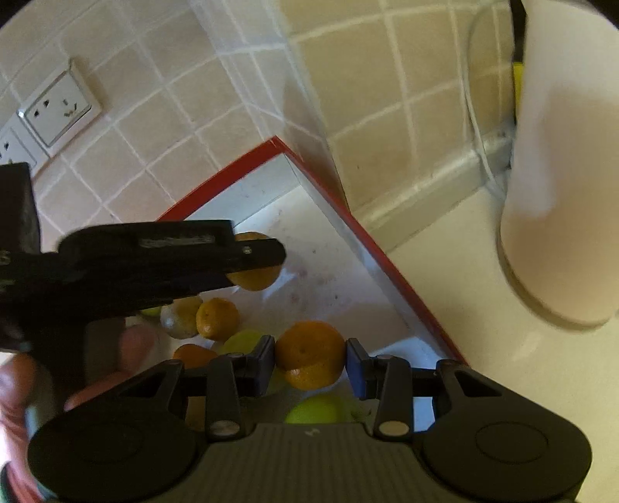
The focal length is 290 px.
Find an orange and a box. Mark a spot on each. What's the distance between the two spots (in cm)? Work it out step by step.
Orange: pixel (310, 354), depth ≈ 11.9 cm
Box: pixel (359, 228), depth ≈ 17.5 cm
Offset across the image ≈ 6.8 cm
Depth offset = 17.5 - 11.9 = 5.6 cm
Distance = √(offset across the image² + depth offset²) = √(6.8² + 5.6²) = 8.8 cm
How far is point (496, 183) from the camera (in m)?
0.268
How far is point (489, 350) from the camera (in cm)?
20.2
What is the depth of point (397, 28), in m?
0.147
